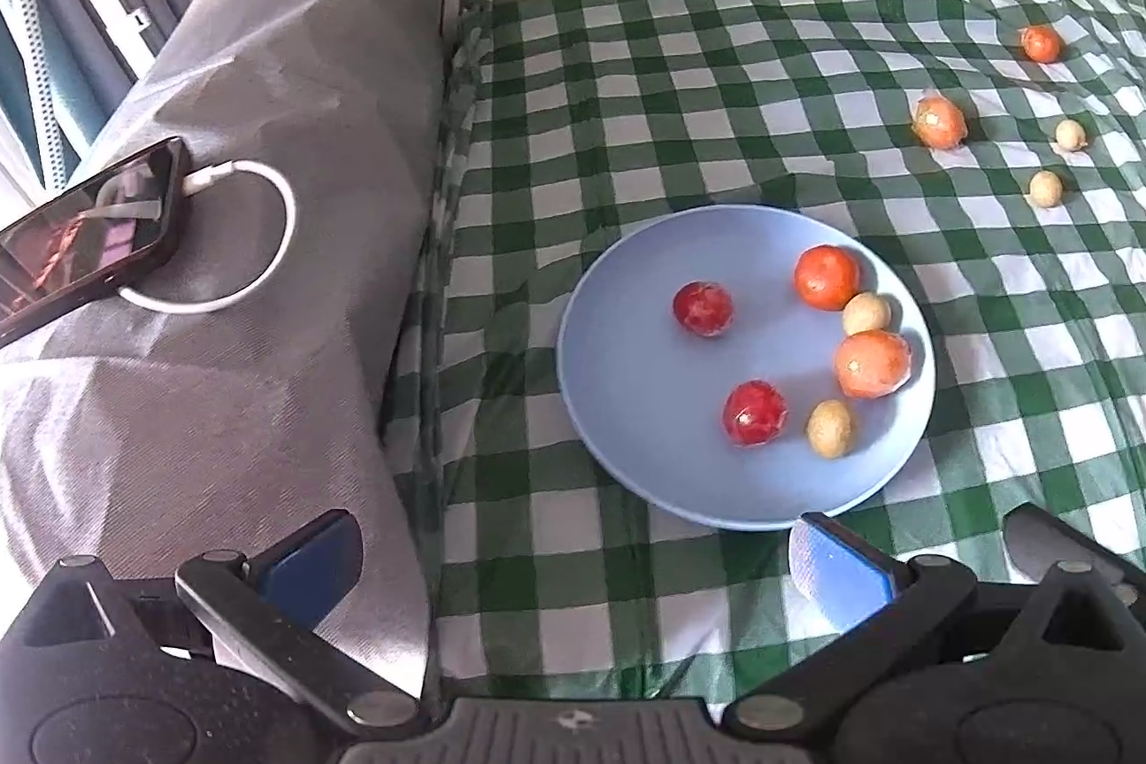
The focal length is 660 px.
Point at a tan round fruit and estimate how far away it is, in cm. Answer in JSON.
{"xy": [832, 420], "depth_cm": 29.7}
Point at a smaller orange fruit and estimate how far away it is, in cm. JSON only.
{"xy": [872, 360], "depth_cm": 30.6}
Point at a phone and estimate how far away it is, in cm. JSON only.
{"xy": [110, 228], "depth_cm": 22.5}
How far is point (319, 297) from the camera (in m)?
0.261
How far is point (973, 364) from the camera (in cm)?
32.5
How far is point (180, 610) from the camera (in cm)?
8.0
